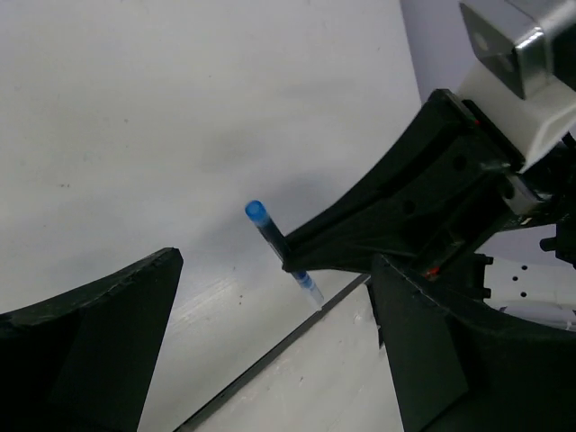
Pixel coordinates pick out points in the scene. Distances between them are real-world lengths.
line length the spot at pixel [450, 103] to the spot at pixel [265, 72] ... 0.29 m
camera depth of the spot at pixel [31, 282] ... 0.26 m
sensor-to-spot at pixel [450, 103] distance ... 0.18 m
closest to lens, the spot at pixel [49, 85] or the spot at pixel [503, 152] ... the spot at pixel [503, 152]
3D dist the spot at pixel [215, 396] to the spot at pixel [31, 282] ... 0.20 m
camera-to-spot at pixel [215, 396] distance ... 0.36 m
estimated depth of the spot at pixel [265, 72] ... 0.43 m
